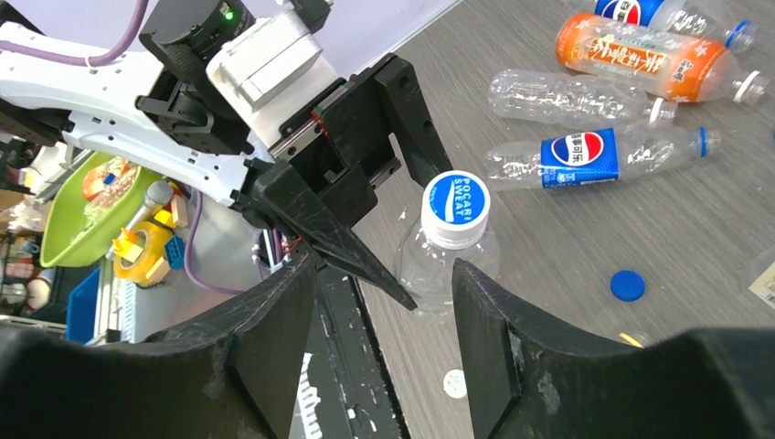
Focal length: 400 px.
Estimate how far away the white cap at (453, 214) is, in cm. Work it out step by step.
Actual size ~ 3.6 cm
Endpoints: (447, 248), (462, 171)
Apparent size = sqrt((462 - 447)**2 + (248 - 171)**2) = 78 px
Distance = focal length * actual size / apparent size = 400 * 3.6 / 78 = 18.5 cm
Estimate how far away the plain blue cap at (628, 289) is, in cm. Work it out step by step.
Actual size ~ 3.1 cm
Endpoints: (628, 270), (628, 301)
Apparent size = 301 - 270 = 31 px
Distance = focal length * actual size / apparent size = 400 * 3.1 / 31 = 40.0 cm
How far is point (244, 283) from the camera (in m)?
0.665
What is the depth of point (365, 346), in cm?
51.5
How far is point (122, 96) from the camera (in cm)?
32.2
